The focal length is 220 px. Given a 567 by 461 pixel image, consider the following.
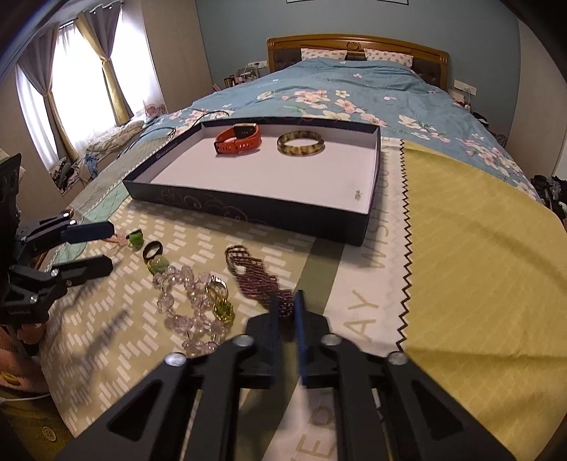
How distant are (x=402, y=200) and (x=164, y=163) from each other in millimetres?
326

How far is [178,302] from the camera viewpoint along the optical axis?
0.14 m

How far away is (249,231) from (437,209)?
0.582 feet

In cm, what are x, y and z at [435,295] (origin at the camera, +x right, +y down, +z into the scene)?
(10.3, 3.4, 12.0)

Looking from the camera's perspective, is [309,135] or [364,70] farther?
[364,70]

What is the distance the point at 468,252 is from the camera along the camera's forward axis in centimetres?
13.6

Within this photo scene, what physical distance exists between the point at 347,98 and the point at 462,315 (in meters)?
0.87

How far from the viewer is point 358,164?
22.8 cm

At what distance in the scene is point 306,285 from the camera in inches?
5.54

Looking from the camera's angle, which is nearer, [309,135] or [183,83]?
[309,135]

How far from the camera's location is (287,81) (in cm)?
87.0

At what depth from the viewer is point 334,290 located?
13.6 cm

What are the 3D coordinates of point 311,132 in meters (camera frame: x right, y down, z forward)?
(0.037, -0.158, 0.275)

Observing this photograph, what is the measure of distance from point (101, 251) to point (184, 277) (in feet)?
0.46

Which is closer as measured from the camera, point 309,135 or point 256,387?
point 256,387

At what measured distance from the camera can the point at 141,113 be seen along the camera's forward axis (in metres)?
1.84

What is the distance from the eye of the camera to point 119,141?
148.1 centimetres
